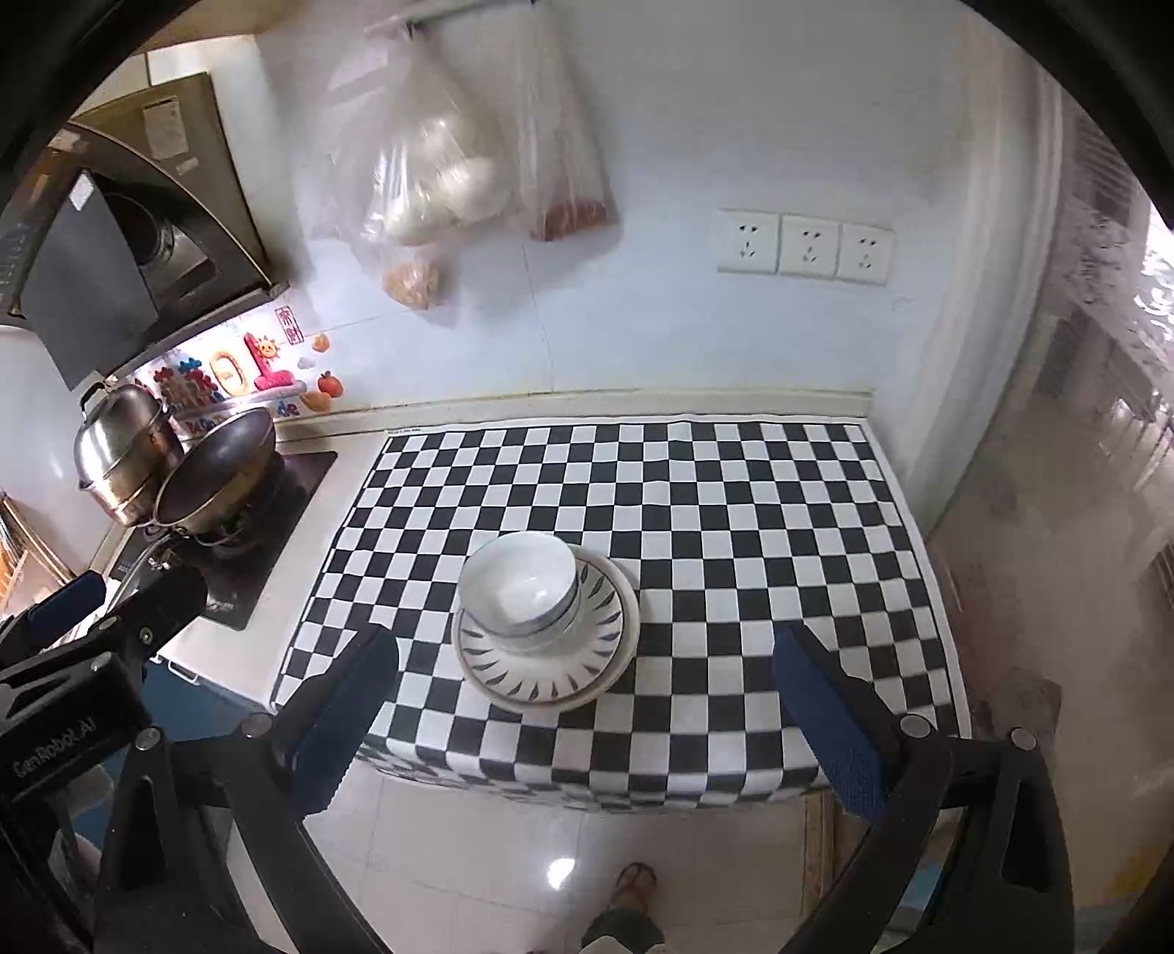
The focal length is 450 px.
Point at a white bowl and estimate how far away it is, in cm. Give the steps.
Position in the image: (519, 584)
Edge pixels: (482, 628), (566, 544)
Apparent size = sqrt((566 - 482)^2 + (628 - 544)^2) = 119 px
Physical size: about 11.1 cm
Distance = focal length * physical size / apparent size = 450 * 11.1 / 119 = 42.0 cm
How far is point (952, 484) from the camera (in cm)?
57.0
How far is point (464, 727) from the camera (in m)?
0.432
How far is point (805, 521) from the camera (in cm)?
56.5
